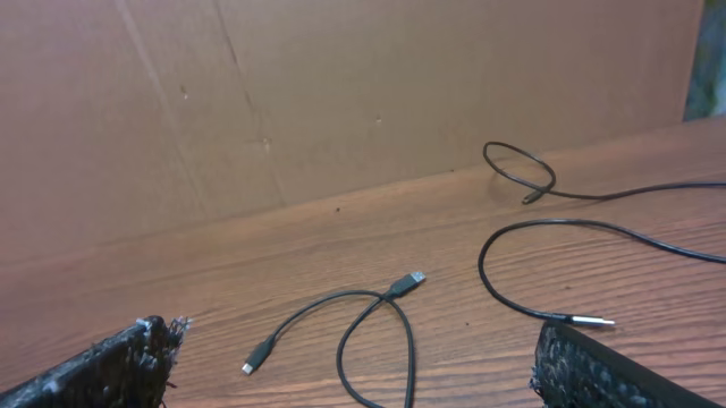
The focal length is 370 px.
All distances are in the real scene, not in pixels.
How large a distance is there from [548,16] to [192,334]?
2.024ft

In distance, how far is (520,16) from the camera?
51.6 centimetres

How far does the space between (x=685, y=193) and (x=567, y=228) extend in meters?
0.144

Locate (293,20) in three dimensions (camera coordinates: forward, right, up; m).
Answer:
(0.529, -0.096, 0.262)

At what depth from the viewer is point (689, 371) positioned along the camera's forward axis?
24.3 centimetres

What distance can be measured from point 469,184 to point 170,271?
46.3 centimetres

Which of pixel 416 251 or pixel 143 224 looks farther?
pixel 143 224

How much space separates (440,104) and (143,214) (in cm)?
56.2

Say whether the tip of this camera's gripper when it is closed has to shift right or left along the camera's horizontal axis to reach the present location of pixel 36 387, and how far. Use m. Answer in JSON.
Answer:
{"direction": "left", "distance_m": 0.051}

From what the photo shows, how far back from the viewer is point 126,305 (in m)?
0.482

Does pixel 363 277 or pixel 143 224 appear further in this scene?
pixel 143 224

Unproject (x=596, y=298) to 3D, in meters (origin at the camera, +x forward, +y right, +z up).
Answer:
(0.313, 0.203, -0.083)

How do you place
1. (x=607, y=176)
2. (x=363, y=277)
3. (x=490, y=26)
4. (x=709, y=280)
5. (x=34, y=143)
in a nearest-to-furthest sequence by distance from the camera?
(x=709, y=280) < (x=363, y=277) < (x=607, y=176) < (x=490, y=26) < (x=34, y=143)

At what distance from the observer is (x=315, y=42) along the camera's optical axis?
541mm

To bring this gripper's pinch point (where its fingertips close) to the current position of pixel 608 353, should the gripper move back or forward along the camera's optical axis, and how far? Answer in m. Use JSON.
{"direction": "back", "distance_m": 0.021}

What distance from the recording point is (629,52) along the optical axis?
0.531 m

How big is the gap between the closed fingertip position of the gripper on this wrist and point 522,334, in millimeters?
254

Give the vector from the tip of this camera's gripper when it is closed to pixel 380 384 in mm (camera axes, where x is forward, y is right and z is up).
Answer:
(194, 17, -109)

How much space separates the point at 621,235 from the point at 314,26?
46.8 centimetres

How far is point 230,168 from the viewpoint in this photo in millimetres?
630

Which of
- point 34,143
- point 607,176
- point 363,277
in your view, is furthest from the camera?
point 34,143

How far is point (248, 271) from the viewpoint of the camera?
1.600ft

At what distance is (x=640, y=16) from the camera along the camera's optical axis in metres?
0.512

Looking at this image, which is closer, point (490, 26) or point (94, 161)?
point (490, 26)

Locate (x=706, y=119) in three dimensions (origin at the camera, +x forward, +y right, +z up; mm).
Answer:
(563, 535, 128)

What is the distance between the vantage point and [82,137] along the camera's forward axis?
0.615 meters

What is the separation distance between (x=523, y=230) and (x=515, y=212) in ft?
0.142
